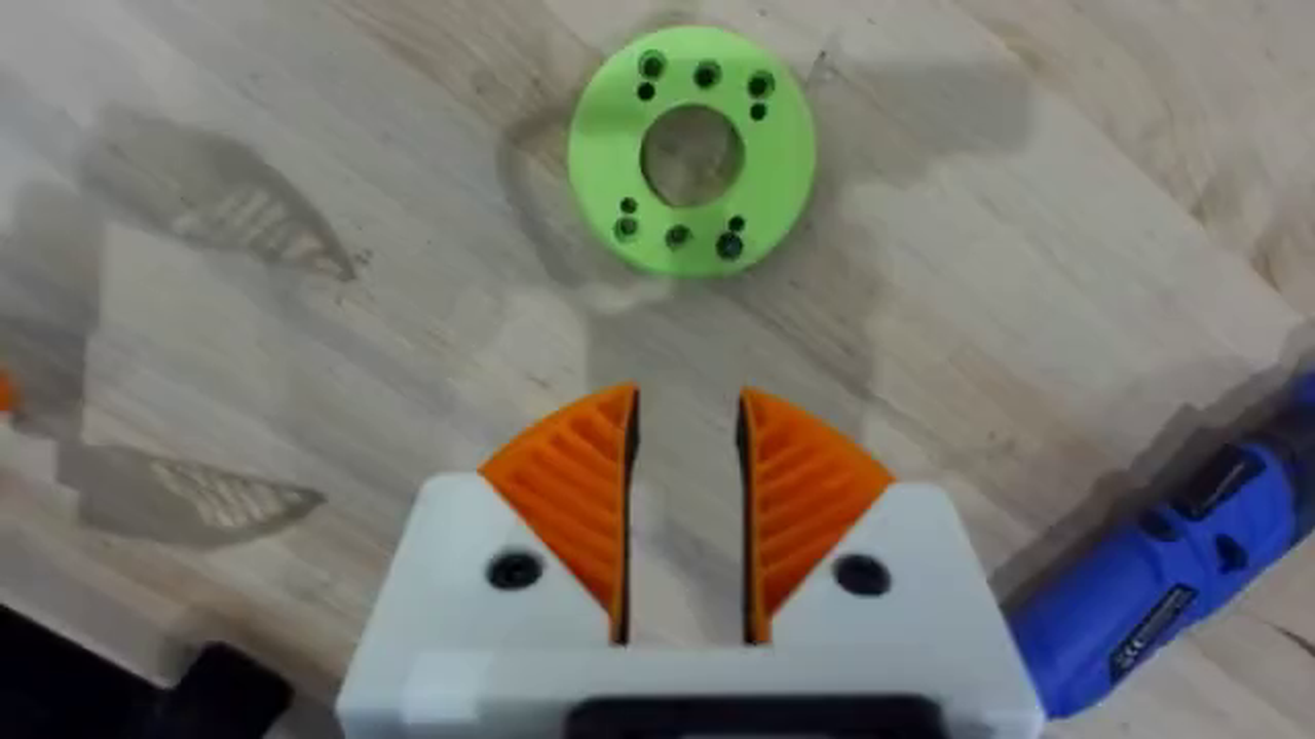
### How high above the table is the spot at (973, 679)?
It's 22.5 cm up.

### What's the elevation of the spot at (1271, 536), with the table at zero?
It's 3.6 cm up.

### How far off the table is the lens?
It's 29.5 cm up.

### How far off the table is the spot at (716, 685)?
Its height is 22.7 cm.

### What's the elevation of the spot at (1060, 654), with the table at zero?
Its height is 3.5 cm.

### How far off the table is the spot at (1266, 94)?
Its height is 0.0 cm.

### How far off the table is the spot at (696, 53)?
Its height is 2.1 cm.

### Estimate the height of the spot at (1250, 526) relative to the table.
Its height is 3.6 cm.

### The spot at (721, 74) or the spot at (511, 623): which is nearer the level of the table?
The spot at (721, 74) is lower.

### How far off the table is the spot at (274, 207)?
Its height is 0.0 cm.

